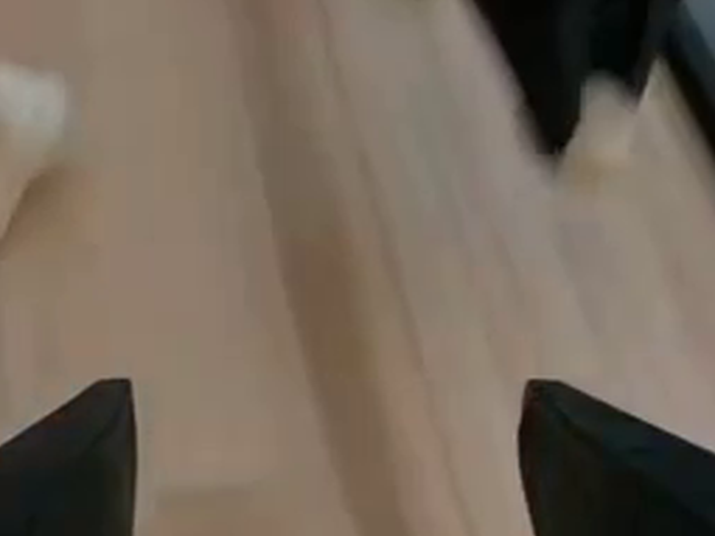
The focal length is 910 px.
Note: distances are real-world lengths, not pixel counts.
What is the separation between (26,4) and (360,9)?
0.564ft

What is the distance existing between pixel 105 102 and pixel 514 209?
0.197 meters

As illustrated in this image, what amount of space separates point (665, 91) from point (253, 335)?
12.71 inches

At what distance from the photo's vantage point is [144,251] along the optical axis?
345 millimetres

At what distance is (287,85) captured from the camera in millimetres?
424

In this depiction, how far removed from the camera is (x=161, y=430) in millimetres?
311

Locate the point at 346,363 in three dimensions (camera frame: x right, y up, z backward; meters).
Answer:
(-0.006, -0.037, -0.358)

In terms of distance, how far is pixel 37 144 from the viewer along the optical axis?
310mm

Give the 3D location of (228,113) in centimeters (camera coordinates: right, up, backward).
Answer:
(-5.8, 6.8, -40.0)

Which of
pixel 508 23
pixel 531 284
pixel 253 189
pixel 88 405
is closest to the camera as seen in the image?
pixel 88 405

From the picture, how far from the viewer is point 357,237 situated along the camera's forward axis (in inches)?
15.50

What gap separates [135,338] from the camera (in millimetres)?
325

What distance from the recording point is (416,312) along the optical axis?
15.20 inches

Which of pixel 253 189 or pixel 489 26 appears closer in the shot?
pixel 489 26

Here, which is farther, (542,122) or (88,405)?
(542,122)

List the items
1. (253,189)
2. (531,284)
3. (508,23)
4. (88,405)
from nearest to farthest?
(88,405), (508,23), (253,189), (531,284)

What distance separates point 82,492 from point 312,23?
0.400 meters

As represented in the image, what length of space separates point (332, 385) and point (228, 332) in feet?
0.146

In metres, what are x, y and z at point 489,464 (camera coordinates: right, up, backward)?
(0.050, -0.076, -0.362)

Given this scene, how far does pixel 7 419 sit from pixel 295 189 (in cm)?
16.0

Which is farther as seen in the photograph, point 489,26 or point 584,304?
point 584,304

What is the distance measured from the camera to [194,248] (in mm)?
356

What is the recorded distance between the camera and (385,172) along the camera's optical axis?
421mm
